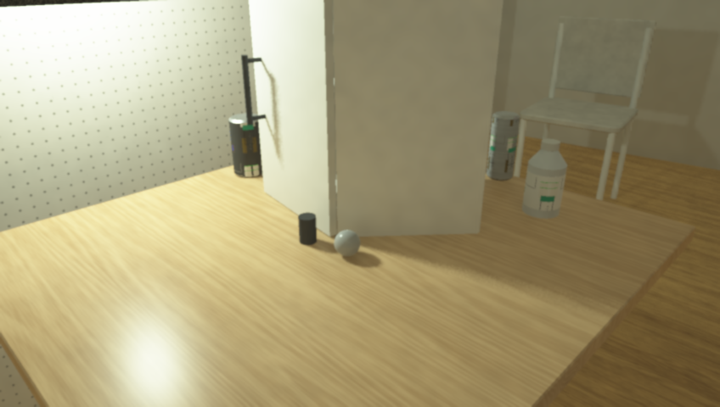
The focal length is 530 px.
### Quick one: depth of the can seen at column 245, row 147 (cm)? Answer in JSON.
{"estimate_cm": 107.8}

### is the bottle seen at column 544, row 181 nearer to camera compared to the ball seen at column 347, row 242
Answer in JSON.
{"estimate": false}

### the spot at column 509, row 165 further from lens than the spot at column 534, row 159
Answer in JSON.
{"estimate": true}

